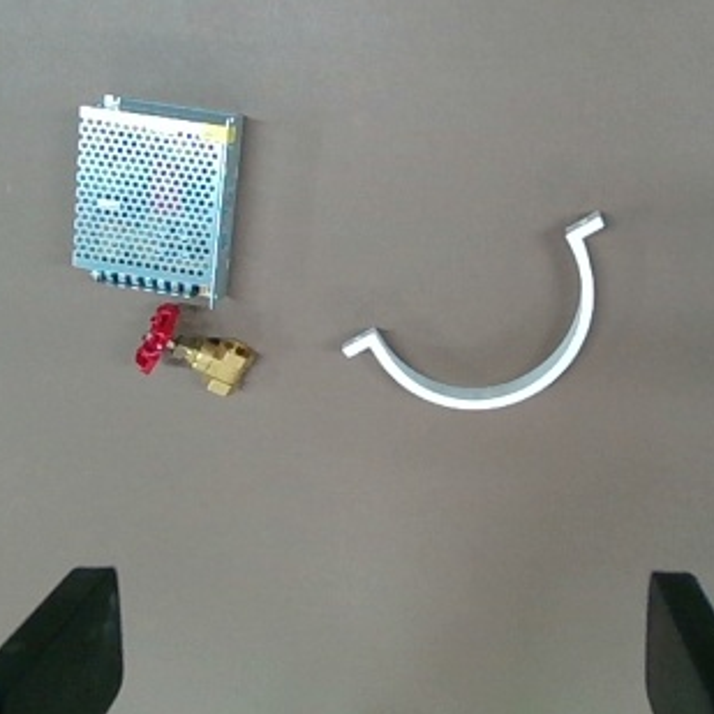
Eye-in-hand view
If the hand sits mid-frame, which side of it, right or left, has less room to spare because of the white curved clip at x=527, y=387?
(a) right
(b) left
(a) right
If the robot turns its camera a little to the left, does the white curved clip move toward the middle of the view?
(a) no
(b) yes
(a) no
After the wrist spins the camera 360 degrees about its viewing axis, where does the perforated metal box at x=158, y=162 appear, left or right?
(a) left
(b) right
(a) left
